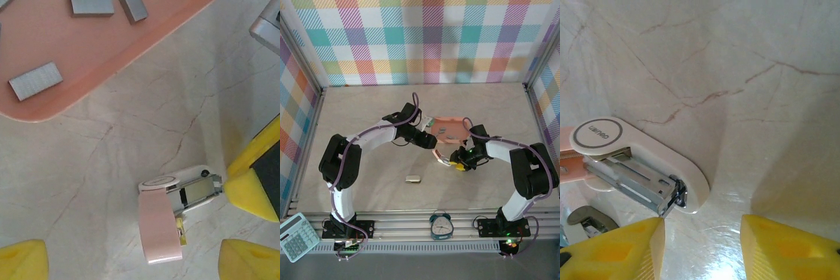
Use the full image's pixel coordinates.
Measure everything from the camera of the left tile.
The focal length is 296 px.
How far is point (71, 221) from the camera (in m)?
0.171
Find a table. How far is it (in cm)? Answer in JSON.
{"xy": [7, 188], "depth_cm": 15.6}
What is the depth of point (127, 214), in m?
0.188
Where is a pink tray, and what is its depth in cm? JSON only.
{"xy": [165, 18], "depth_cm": 20.6}
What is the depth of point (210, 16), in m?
0.230
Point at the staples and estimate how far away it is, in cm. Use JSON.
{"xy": [35, 81], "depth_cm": 15.8}
